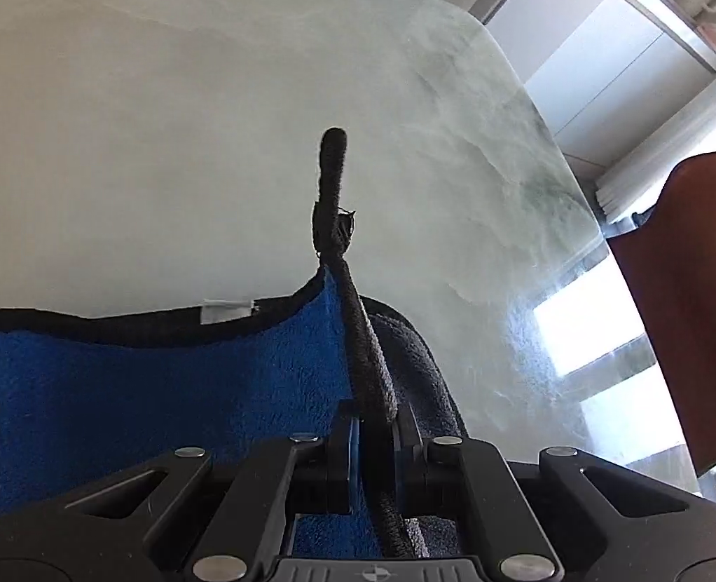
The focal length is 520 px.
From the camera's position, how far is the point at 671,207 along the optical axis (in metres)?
0.649

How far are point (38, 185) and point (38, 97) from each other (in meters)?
0.055

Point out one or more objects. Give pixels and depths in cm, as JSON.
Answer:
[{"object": "table", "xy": [90, 98], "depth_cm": 22.1}, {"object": "towel", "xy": [147, 393], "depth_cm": 16.5}]

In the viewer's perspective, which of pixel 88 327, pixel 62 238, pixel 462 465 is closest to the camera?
pixel 462 465

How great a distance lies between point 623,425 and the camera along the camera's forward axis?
28.9 centimetres

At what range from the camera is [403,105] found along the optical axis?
337 mm

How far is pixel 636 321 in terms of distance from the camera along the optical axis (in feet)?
1.161

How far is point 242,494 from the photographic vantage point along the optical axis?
80mm

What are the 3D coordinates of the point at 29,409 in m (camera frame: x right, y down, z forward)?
(-0.105, 0.037, 0.141)

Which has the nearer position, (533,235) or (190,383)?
(190,383)

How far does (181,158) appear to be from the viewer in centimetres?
23.1

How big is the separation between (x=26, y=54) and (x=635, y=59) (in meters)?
1.724

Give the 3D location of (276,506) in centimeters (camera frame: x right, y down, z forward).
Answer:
(-1.3, 3.4, 7.7)

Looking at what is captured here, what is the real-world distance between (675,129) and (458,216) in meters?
1.916

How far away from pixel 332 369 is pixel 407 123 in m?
0.201

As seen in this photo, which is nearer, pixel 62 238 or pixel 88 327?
pixel 88 327

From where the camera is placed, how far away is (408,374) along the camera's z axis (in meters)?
0.221

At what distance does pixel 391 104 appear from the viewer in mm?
331
